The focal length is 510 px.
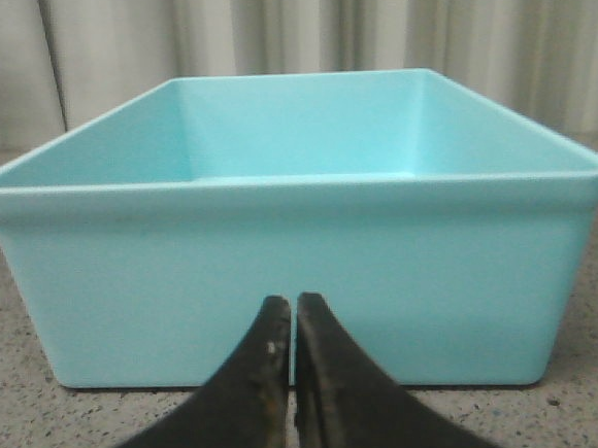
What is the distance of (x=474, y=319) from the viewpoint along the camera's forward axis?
208 mm

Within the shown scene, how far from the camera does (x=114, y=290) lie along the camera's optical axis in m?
0.20

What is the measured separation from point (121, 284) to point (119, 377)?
52 mm

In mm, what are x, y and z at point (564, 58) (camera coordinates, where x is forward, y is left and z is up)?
(632, -326, 204)

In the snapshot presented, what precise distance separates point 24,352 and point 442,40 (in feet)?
1.90

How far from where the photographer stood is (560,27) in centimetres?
62.2

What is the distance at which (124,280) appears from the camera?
20.2cm

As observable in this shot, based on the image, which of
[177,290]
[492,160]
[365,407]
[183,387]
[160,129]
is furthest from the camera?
[160,129]

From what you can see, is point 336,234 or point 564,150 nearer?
point 336,234

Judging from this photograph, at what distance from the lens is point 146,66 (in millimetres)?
612

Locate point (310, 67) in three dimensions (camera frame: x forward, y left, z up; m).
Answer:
(0.625, -0.015, 0.194)

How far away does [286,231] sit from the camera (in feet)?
0.62

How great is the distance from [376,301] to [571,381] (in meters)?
0.10

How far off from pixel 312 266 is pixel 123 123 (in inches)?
8.03

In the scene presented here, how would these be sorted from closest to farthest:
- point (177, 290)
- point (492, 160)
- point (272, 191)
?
point (272, 191) → point (177, 290) → point (492, 160)

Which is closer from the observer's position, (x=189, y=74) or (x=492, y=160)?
(x=492, y=160)

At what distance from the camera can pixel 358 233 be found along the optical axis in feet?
0.62

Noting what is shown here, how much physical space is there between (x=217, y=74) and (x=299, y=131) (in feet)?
0.68

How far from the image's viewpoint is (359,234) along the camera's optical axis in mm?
189

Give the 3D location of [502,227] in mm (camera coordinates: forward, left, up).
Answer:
(187, -74, -1)

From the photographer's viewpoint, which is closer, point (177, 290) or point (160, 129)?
point (177, 290)

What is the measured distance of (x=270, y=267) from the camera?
0.20m

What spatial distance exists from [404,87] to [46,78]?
1.442 feet
